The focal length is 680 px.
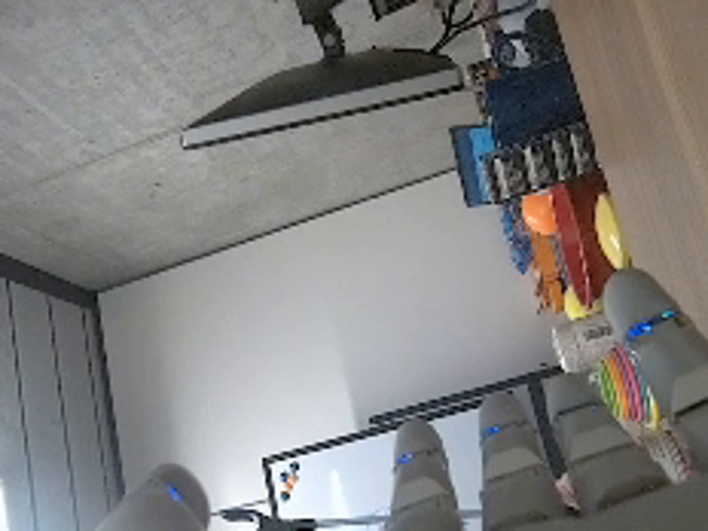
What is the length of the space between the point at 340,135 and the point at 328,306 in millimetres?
587

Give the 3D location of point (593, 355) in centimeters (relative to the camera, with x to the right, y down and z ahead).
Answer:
(24.1, 8.6, 68.3)

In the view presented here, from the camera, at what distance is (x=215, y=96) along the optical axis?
1.72 metres

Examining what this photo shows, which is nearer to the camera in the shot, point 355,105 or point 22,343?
point 355,105

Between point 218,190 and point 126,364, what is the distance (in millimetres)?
767

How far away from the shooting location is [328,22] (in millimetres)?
1109

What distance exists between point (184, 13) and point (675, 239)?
4.246 ft

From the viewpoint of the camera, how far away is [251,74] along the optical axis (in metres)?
1.68

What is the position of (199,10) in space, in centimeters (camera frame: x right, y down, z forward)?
(-32.2, -47.7, 146.5)

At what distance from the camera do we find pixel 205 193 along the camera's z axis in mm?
2122

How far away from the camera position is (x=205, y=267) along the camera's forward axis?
2.49 m

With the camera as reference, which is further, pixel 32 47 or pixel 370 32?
pixel 370 32

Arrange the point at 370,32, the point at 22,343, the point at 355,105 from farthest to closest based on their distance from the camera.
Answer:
1. the point at 22,343
2. the point at 370,32
3. the point at 355,105

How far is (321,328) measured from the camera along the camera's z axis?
235.3 centimetres

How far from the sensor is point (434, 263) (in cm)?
233.1

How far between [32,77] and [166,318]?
1.12 m

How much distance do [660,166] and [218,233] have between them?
6.978 ft

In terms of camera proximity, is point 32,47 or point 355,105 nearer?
point 355,105

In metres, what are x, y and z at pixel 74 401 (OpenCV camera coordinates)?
(-0.951, 0.430, 2.245)

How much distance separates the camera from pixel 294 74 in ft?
3.24

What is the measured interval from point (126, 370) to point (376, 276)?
38.54 inches

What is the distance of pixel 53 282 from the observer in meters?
2.32

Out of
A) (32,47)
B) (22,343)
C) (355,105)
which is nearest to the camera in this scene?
(355,105)
